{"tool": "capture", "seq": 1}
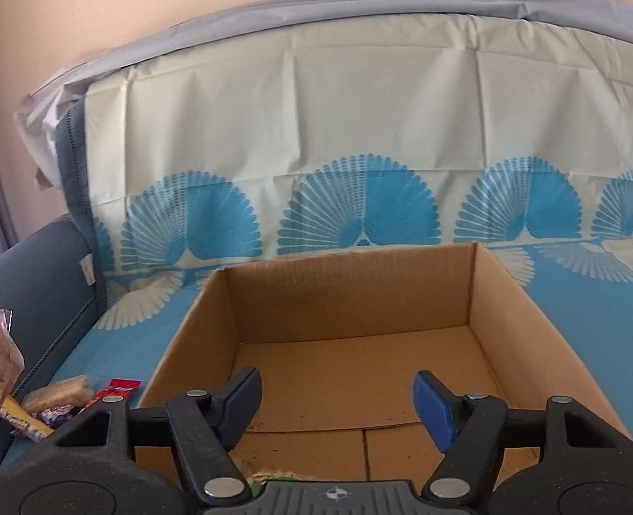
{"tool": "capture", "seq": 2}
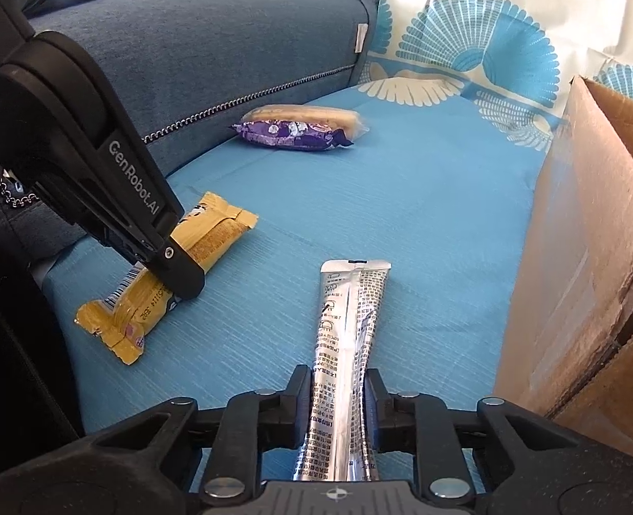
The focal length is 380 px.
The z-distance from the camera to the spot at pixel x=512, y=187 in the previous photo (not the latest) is 0.61 meters.
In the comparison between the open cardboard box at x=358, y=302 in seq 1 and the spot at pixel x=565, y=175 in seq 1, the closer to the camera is the open cardboard box at x=358, y=302 in seq 1.
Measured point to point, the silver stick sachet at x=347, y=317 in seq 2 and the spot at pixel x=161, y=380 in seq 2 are 0.09 meters apart.
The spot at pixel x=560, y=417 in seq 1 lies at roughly 0.07 meters from the camera.
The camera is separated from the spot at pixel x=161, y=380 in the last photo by 0.17 meters.
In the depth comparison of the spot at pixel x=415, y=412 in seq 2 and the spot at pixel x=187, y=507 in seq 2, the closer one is the spot at pixel x=187, y=507 in seq 2.
